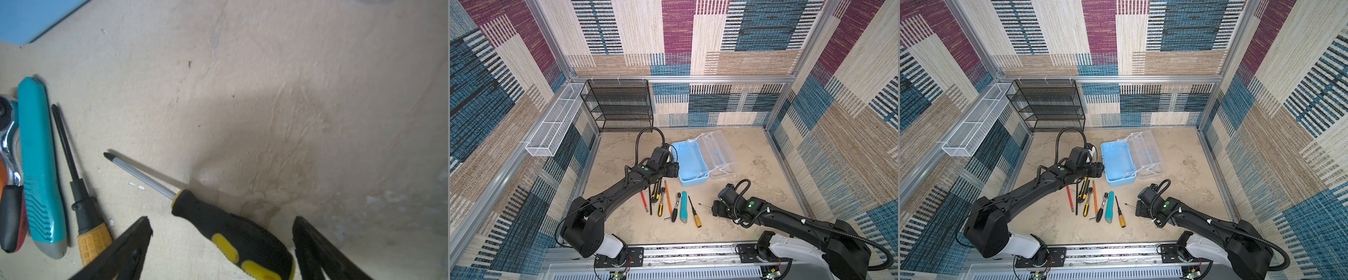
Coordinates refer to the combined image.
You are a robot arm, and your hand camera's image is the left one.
What is the lateral distance, with direction, from the gripper tips to the teal utility knife at [38, 157]? Roughly is fine. Tell me briefly.
6 in to the left, more or less.
What's the remaining forward stroke to the teal utility knife at [38, 157]? Roughly is fine. Tell me briefly.
2 in forward.
